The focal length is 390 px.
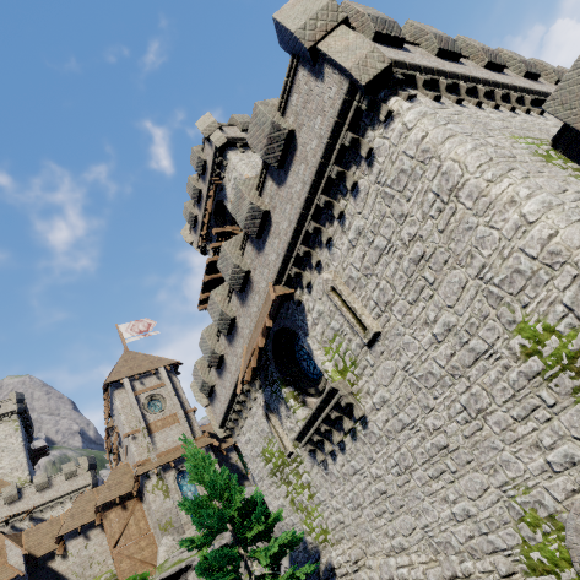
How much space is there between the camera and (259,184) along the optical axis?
14602 mm

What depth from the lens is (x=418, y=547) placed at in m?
11.8

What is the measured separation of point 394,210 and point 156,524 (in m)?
31.5

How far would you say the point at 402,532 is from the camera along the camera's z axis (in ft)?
40.2

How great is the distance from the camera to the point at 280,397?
17133 millimetres

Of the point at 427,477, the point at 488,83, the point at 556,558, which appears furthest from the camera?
the point at 488,83

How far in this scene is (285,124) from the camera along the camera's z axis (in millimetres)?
12195

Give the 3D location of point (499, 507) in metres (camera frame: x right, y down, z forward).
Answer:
(5.02, 5.20, 9.24)

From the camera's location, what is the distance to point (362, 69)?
9.67 meters

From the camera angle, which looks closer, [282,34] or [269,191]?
[282,34]

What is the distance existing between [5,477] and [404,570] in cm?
5792

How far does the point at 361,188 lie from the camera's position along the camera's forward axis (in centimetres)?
1095

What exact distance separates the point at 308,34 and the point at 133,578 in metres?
34.7

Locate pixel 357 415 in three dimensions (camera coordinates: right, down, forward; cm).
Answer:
(218, 404, 1258)

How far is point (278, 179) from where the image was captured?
1341 centimetres

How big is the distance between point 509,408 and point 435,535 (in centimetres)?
512

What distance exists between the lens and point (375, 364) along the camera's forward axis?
11807 mm

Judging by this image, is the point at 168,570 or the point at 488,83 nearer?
the point at 488,83

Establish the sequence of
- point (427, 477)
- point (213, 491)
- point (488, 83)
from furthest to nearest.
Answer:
point (213, 491) → point (488, 83) → point (427, 477)

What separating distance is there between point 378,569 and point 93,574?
1155 inches

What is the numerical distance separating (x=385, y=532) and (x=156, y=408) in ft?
92.9

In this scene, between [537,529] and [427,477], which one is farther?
[427,477]

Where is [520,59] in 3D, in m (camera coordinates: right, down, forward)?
(9.59, -9.58, 16.22)
